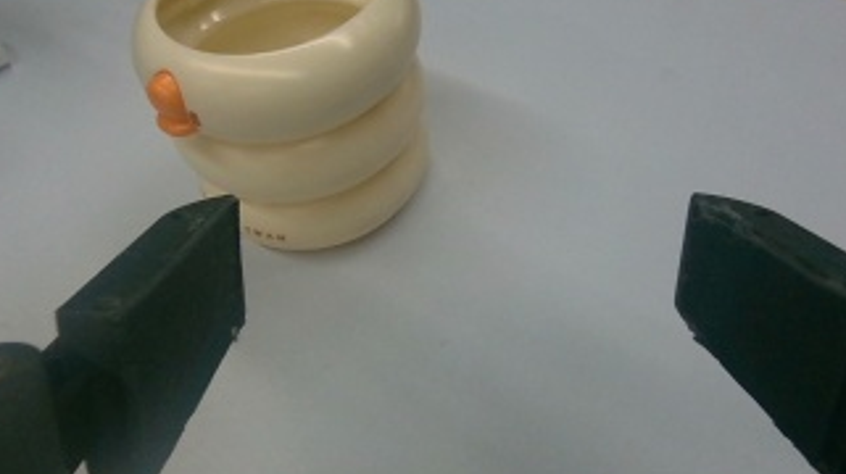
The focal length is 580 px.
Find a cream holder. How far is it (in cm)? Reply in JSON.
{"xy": [278, 27], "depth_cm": 24.4}
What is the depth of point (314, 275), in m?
0.237
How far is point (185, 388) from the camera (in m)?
0.077
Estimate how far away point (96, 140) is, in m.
0.297
